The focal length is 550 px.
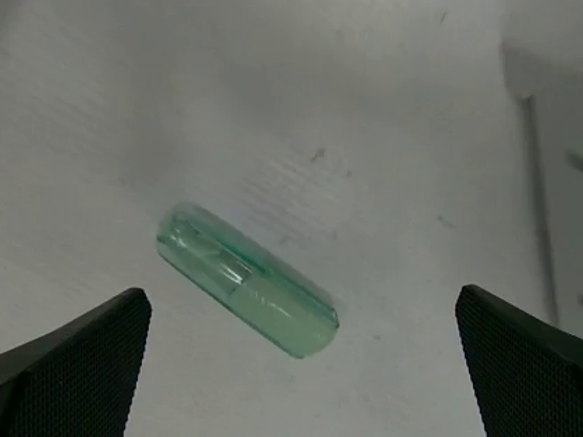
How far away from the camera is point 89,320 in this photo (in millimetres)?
113

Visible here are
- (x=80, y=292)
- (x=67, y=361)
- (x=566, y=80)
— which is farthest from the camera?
(x=80, y=292)

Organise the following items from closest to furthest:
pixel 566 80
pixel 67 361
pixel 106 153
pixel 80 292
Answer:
pixel 67 361, pixel 566 80, pixel 106 153, pixel 80 292

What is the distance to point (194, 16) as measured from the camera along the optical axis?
0.173m

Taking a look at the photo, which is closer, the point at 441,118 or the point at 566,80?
the point at 566,80

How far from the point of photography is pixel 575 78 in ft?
0.521

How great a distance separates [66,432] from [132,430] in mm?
173

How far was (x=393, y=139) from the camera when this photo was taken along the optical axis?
201mm

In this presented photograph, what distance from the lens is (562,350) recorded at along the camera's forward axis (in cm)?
9.2

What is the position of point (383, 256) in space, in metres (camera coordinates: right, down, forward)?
(0.038, 0.016, 0.225)

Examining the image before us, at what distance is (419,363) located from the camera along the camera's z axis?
10.10 inches

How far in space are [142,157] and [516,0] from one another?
140 mm

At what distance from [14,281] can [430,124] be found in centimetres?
16.8

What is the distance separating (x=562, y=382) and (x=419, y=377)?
0.185 metres

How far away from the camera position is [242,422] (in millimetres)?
261

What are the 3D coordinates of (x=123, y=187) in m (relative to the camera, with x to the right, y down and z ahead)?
(-0.060, -0.011, 0.198)

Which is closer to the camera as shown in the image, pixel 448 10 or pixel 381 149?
pixel 448 10

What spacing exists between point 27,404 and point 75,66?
0.124 meters

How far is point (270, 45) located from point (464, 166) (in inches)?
3.44

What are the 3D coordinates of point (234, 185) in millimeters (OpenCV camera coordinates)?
(-21, -12, 203)

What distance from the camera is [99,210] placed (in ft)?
0.659

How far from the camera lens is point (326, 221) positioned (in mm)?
214
